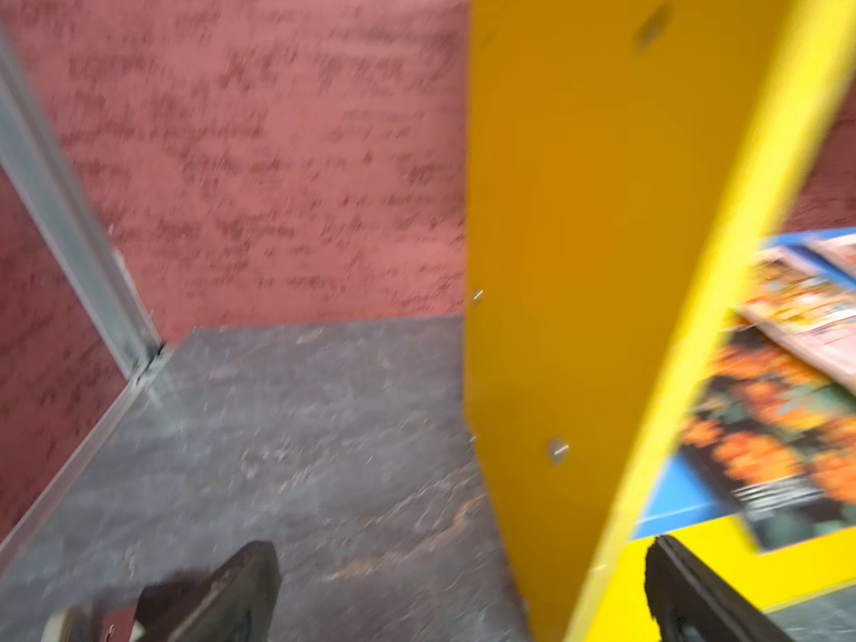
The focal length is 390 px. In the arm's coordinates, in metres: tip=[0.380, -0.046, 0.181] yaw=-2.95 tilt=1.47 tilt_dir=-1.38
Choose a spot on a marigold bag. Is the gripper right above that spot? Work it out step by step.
Marigold bag: at (804, 443)
Spot straight below the gripper: below the picture
Error right in the picture: about 0.138 m
Error up in the picture: about 0.057 m
Picture right, in the arm's axes = (cos(yaw), sin(yaw)) = (cos(-2.95), sin(-2.95)) = (-0.982, -0.190)
Picture up, in the arm's axes = (-sin(yaw), cos(yaw)) = (0.190, -0.982)
Move = error right * picture right + error up * picture up = 0.138 * (-0.982, -0.190) + 0.057 * (0.190, -0.982) = (-0.125, -0.082) m
Goal = tip + move = (0.380, -0.046) + (-0.125, -0.082) = (0.255, -0.128) m
Length of the move = sqrt((-0.125)^2 + (-0.082)^2) = 0.149 m
Lined up (within 0.02 m)? 0.149 >= 0.02, so no
